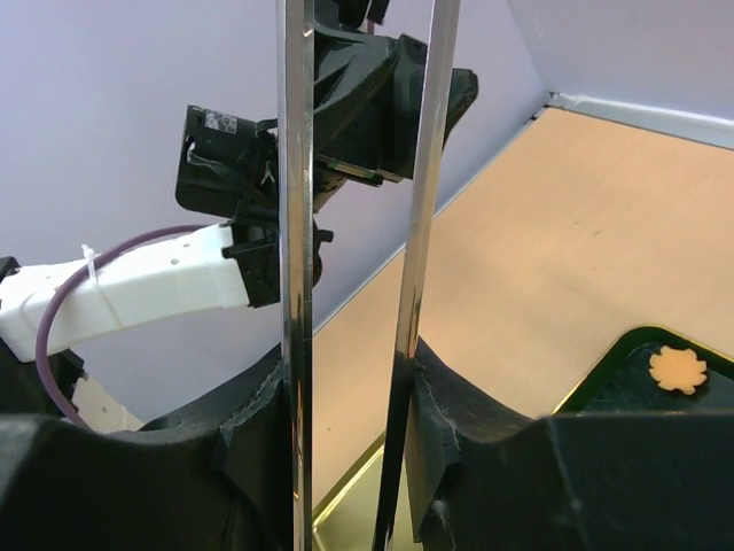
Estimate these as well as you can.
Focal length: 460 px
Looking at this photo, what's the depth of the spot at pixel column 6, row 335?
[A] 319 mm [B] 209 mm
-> [A] 319 mm
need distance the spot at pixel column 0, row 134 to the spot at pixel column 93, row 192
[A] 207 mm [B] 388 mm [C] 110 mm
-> [C] 110 mm
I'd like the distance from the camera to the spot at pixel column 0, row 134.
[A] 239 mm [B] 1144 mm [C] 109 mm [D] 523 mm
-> [D] 523 mm
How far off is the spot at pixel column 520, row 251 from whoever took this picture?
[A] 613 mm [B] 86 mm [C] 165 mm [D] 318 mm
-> [A] 613 mm
